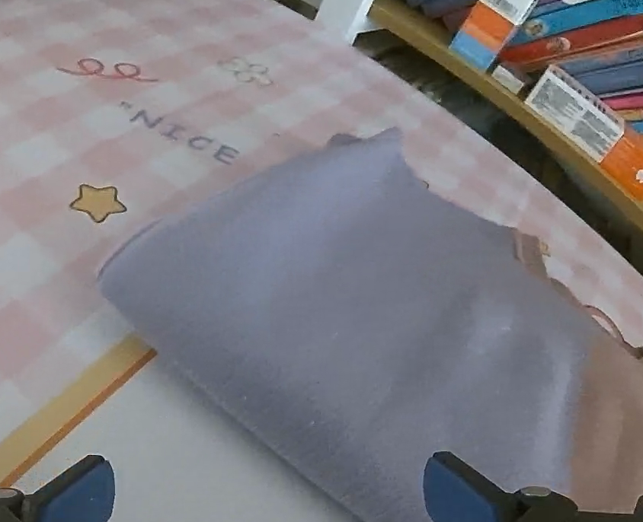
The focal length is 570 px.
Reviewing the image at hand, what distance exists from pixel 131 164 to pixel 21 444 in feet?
0.525

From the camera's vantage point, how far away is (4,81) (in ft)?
0.945

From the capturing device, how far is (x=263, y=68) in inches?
16.10

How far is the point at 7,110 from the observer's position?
0.889 feet

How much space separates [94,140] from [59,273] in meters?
0.097

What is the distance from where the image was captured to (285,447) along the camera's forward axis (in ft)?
0.631

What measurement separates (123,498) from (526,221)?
0.348 m

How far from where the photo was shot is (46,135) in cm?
27.0

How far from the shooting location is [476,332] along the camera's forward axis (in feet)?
0.815

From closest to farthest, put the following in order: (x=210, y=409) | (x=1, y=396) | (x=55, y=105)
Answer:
1. (x=1, y=396)
2. (x=210, y=409)
3. (x=55, y=105)

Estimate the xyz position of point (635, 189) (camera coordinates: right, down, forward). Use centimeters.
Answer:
(28.8, -7.2, 46.5)

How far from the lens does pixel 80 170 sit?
26.2 cm

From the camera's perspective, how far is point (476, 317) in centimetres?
25.5

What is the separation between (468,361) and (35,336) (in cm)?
17.5

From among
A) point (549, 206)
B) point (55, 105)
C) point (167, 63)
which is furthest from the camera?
point (549, 206)

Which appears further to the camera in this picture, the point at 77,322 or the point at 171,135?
the point at 171,135

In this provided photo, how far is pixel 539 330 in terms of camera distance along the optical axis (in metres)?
0.268

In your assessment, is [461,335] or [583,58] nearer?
[461,335]

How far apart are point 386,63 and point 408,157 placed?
0.210m

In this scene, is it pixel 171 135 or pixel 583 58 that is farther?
pixel 583 58

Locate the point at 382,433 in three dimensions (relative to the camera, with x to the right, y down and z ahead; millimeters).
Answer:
(22, 61, 195)

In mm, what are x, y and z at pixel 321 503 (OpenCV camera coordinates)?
(1, 86, 191)
